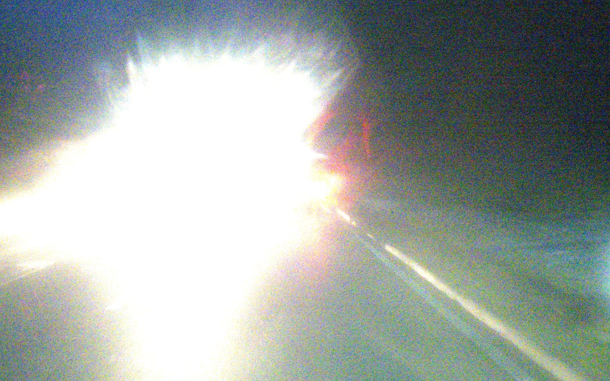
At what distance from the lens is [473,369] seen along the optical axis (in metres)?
8.44

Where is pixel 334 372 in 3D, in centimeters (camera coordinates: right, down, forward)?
(20, 122, 845)

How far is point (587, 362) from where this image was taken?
8.54 m

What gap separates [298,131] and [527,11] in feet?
26.6

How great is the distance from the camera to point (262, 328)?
10584 millimetres

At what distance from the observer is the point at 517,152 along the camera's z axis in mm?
36102

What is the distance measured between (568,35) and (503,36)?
5.90ft

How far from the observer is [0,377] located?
7908 mm

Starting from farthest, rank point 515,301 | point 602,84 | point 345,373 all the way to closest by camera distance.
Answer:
point 602,84 > point 515,301 > point 345,373

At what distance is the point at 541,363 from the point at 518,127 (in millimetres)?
26443

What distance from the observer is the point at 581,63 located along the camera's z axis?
3236cm

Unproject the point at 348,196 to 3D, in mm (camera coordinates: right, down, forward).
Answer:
(1138, 163, 32938)

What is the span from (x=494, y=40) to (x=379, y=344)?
1040 inches

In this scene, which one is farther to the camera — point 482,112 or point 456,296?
point 482,112

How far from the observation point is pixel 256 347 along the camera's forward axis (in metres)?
9.66

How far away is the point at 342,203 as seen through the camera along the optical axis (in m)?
32.9

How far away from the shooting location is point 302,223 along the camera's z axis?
32937mm

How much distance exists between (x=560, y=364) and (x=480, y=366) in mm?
632

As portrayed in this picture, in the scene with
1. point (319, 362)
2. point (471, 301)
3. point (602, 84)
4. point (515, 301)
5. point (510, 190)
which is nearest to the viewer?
point (319, 362)

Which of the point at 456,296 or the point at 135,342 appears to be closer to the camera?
the point at 135,342

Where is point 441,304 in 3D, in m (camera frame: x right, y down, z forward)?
(1.37, 1.14, 12.64)

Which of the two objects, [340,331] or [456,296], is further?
[456,296]

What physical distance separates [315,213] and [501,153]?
8886mm
